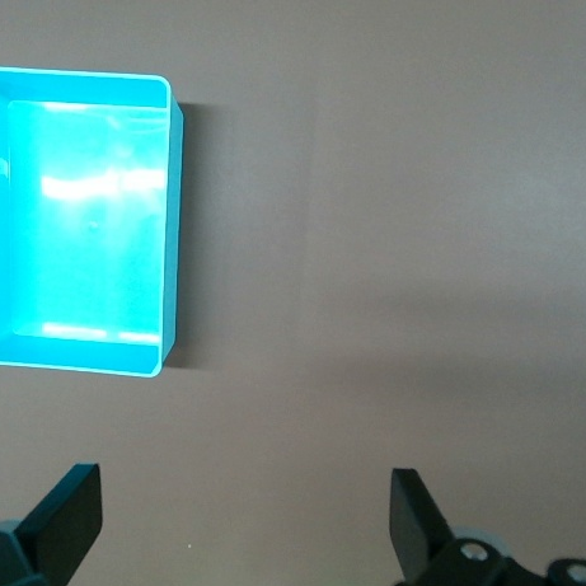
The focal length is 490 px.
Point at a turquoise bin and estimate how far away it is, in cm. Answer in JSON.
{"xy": [62, 159], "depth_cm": 61.9}
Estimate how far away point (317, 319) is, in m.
0.64
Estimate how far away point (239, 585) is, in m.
0.71
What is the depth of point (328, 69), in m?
0.59
